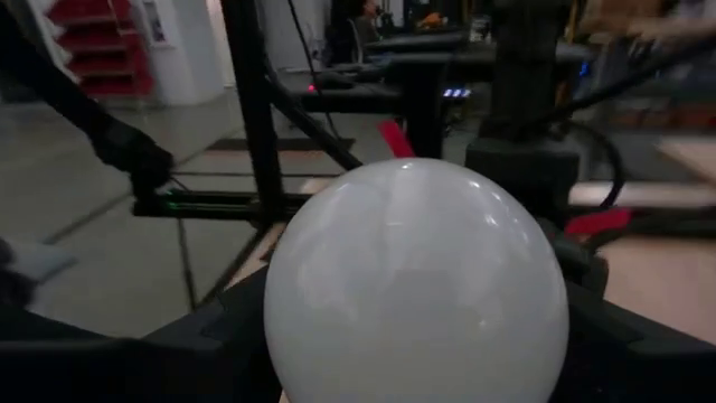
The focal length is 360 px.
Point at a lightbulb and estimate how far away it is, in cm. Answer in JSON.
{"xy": [416, 307], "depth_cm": 6.3}
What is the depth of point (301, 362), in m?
0.066
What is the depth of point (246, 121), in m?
0.535
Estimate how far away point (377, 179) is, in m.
0.079
